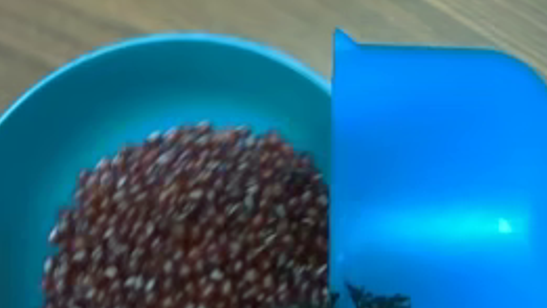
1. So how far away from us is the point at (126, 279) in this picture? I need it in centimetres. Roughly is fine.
I'd estimate 29 centimetres.
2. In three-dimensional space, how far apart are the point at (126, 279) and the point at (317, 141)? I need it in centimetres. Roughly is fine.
I get 10 centimetres.
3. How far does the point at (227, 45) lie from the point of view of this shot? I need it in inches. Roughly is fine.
It's about 10 inches away.
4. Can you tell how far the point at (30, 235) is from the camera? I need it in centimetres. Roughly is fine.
Depth: 30 centimetres.
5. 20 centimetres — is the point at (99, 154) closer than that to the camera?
No.
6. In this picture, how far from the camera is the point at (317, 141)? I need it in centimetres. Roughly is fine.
That's 29 centimetres.
